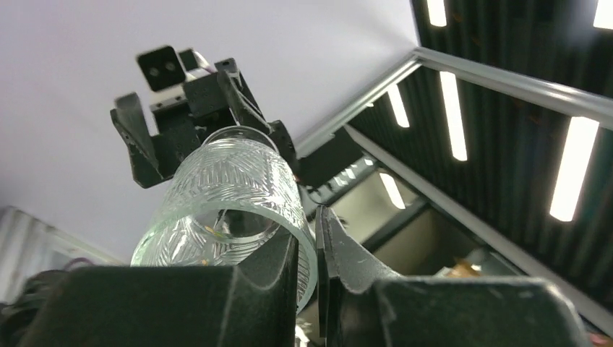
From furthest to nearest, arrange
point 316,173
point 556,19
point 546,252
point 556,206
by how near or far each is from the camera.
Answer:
1. point 546,252
2. point 556,206
3. point 556,19
4. point 316,173

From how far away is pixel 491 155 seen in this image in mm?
2879

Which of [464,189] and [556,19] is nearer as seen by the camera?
[556,19]

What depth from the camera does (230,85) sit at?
227 millimetres

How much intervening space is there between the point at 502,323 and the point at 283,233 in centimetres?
9.4

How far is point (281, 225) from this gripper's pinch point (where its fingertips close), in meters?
0.037

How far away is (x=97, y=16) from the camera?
0.505m

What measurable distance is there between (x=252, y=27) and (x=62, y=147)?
1.401ft

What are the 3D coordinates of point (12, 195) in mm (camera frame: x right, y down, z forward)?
(-558, 41, 576)

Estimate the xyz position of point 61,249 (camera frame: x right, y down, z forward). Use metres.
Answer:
(-0.496, 0.151, 0.613)

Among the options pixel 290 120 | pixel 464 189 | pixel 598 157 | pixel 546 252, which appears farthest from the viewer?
pixel 464 189

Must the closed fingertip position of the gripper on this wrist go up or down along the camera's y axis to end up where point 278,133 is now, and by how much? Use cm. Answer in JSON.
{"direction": "up", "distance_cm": 6.7}

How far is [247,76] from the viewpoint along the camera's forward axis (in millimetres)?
668

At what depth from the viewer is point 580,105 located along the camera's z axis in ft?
1.703

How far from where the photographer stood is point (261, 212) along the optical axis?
0.113 metres

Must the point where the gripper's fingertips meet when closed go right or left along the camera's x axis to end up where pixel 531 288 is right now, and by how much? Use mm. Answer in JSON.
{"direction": "right", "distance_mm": 24}

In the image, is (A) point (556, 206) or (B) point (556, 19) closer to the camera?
(B) point (556, 19)

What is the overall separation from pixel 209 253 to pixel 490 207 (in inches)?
153.59

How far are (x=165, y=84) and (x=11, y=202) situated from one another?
1.617 ft

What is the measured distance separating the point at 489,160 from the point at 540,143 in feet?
2.111

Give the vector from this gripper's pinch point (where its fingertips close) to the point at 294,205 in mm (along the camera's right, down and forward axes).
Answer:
(-7, -6, -24)

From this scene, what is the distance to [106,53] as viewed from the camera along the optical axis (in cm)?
53.5

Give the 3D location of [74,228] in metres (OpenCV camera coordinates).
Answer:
(-0.507, 0.118, 0.662)

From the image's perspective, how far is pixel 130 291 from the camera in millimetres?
33

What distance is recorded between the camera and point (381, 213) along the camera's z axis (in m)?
4.430

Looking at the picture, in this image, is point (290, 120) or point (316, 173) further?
point (316, 173)

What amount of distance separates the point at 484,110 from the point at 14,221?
290.5cm
